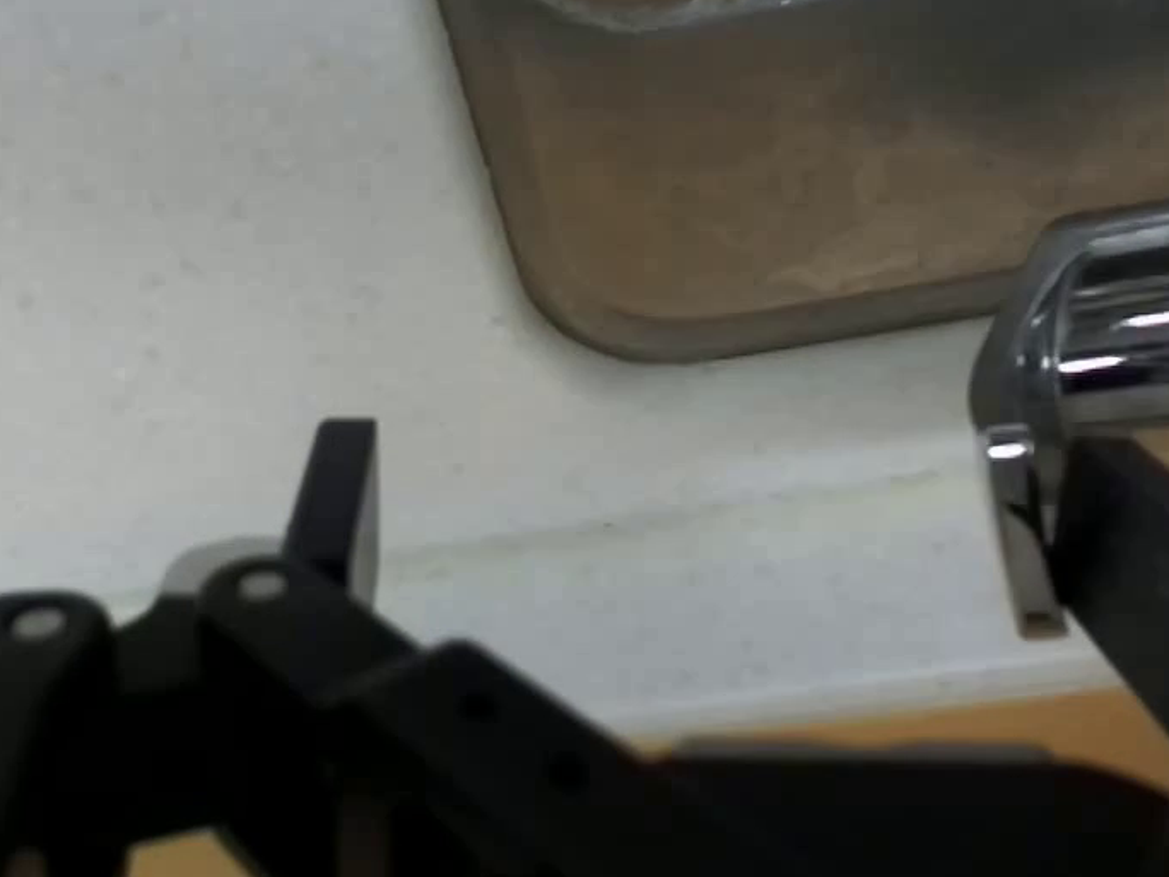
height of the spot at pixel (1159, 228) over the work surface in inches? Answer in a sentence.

Its height is 1.4 inches.

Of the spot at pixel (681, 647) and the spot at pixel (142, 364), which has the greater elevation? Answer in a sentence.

It's the spot at pixel (681, 647).

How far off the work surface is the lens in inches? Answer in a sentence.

The camera is at 7.8 inches.

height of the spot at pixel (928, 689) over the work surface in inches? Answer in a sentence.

Its height is 2.1 inches.

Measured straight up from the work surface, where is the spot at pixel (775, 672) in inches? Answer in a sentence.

It's 1.8 inches up.

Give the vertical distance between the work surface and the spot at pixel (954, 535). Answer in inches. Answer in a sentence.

It's 0.7 inches up.

